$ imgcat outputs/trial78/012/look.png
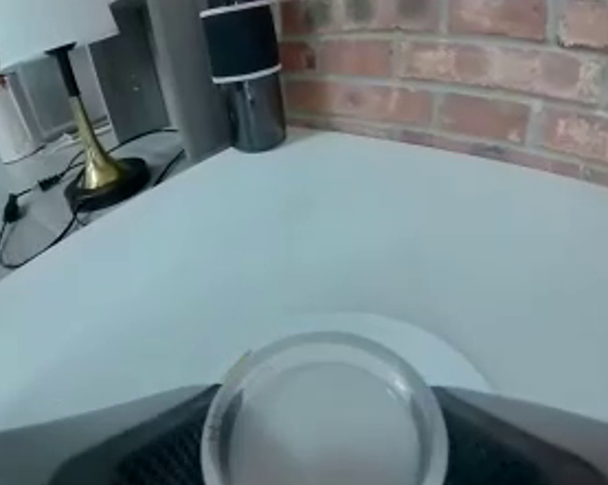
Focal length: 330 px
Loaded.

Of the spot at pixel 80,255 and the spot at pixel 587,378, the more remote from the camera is the spot at pixel 80,255.
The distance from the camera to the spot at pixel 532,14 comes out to 24 cm.
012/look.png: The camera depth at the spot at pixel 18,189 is 52 cm.
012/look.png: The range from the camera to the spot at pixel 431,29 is 31 cm.
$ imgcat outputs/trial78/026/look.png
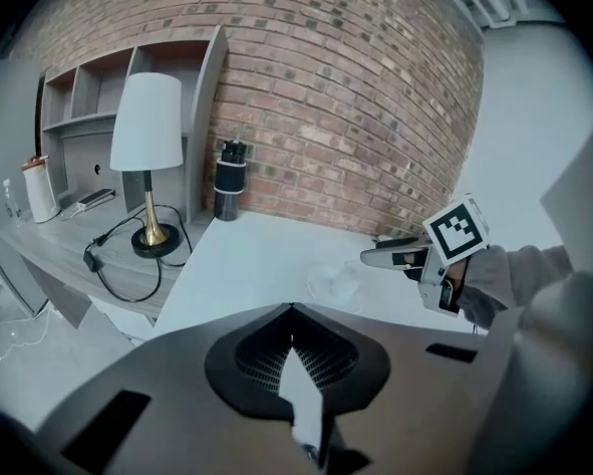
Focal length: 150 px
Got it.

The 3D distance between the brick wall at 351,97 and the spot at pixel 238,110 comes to 40 cm.
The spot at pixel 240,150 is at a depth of 37 cm.
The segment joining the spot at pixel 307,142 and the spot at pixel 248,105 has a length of 23 cm.
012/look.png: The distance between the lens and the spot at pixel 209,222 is 31 cm.
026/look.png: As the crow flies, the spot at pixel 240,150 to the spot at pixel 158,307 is 42 cm.
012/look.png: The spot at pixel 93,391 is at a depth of 18 cm.
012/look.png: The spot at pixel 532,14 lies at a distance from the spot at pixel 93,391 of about 48 cm.
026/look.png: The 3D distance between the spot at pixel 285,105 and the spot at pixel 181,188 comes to 45 cm.
